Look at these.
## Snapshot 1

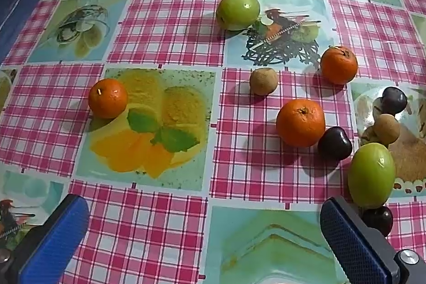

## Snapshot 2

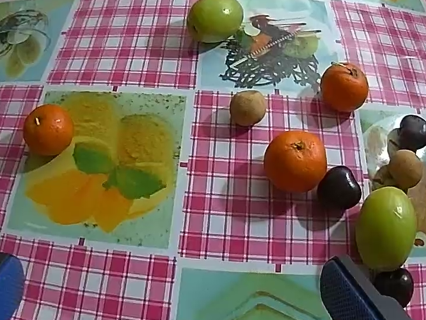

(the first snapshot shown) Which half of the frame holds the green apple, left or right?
right

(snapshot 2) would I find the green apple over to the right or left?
right

